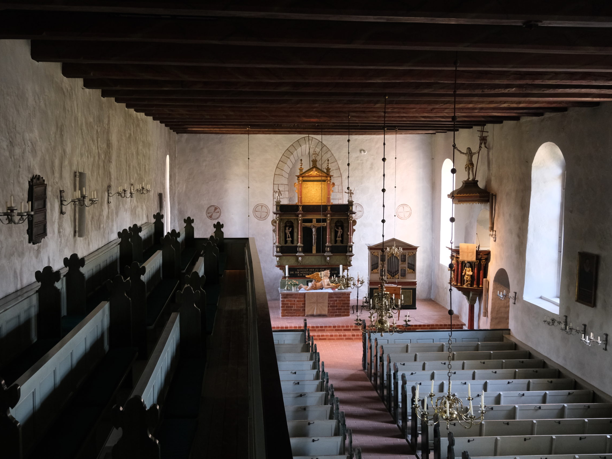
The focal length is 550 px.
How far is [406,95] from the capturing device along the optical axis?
9.35 meters

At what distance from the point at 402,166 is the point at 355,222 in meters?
3.52

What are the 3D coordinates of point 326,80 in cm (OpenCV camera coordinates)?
(27, -199, 728)

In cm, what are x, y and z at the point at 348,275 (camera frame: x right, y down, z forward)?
(150, 160, 1919)

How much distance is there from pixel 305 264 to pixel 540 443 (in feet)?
36.6

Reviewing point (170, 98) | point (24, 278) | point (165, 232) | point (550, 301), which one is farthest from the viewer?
point (165, 232)

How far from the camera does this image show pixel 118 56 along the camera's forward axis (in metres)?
6.02

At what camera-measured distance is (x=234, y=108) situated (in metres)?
11.5

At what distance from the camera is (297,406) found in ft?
27.8

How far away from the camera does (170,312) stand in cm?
751

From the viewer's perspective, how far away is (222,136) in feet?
63.7

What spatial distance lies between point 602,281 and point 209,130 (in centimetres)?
1275

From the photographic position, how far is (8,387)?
305 cm

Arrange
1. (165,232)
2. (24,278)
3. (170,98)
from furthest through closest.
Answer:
(165,232) > (170,98) > (24,278)

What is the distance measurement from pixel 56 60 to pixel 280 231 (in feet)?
39.9

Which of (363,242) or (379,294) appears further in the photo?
(363,242)

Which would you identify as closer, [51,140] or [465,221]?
[51,140]

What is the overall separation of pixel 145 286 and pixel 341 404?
689cm

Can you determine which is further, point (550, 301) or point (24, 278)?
point (550, 301)

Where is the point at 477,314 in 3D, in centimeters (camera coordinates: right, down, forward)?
(511, 254, 1637)

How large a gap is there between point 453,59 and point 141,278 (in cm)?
445

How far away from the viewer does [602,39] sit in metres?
5.59

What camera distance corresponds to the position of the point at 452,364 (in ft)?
37.0
